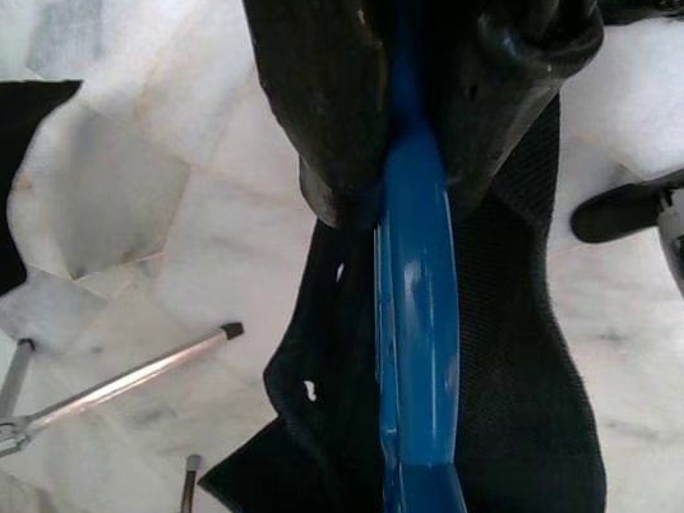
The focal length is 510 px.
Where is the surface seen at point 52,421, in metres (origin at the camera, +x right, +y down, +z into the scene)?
(-0.438, 0.251, 0.767)

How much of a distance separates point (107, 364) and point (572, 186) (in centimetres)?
91.7

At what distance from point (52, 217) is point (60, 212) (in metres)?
0.021

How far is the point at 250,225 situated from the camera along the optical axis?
870mm

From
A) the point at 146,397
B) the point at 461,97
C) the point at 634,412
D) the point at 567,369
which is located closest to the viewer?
the point at 461,97

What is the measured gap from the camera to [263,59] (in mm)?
65

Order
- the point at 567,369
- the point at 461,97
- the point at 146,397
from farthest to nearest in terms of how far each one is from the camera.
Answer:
the point at 146,397 > the point at 567,369 > the point at 461,97

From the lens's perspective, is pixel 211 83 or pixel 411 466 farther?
pixel 211 83

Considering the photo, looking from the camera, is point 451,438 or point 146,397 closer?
point 451,438

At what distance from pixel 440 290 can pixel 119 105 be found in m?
0.942

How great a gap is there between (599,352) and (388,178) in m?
0.832

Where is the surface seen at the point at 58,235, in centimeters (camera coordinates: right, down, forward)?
(-54.4, -4.1, 97.3)

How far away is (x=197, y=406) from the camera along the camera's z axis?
39.42 inches

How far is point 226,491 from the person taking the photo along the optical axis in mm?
128

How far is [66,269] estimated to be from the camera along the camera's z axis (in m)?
0.987

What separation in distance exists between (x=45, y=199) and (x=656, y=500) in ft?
4.000

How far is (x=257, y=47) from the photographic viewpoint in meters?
0.066

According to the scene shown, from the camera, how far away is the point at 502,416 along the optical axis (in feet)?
0.433

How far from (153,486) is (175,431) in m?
0.159

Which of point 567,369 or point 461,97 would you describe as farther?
point 567,369

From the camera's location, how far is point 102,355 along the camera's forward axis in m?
1.020

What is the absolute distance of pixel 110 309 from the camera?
990 millimetres

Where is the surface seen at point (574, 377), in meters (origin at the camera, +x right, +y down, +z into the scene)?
(0.062, 0.032, 0.132)
